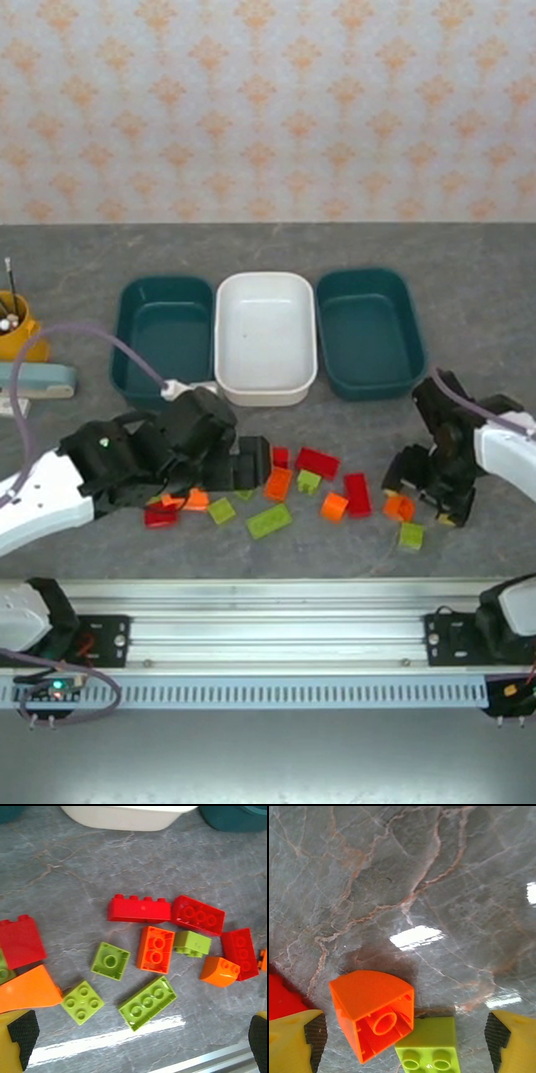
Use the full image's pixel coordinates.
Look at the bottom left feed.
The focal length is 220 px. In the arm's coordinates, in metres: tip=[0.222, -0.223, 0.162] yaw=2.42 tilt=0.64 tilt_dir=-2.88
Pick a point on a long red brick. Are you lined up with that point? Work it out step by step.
Long red brick: at (138, 909)
Going straight down, the gripper lands at: (91, 981)
Error right in the image: about 0.042 m
Error up in the image: about 0.075 m
Image right, in the arm's axes = (cos(yaw), sin(yaw)) = (cos(2.42), sin(2.42)) = (-0.751, 0.661)
Image up, in the arm's axes = (-sin(yaw), cos(yaw)) = (-0.661, -0.751)
Move = error right * image right + error up * image up = 0.042 * (-0.751, 0.661) + 0.075 * (-0.661, -0.751) = (-0.081, -0.029) m
Goal = tip + move = (0.222, -0.223) + (-0.081, -0.029) = (0.141, -0.252) m
Distance to move = sqrt((-0.081)^2 + (-0.029)^2) = 0.086 m
Lined up (within 0.02 m)? 0.086 >= 0.02, so no
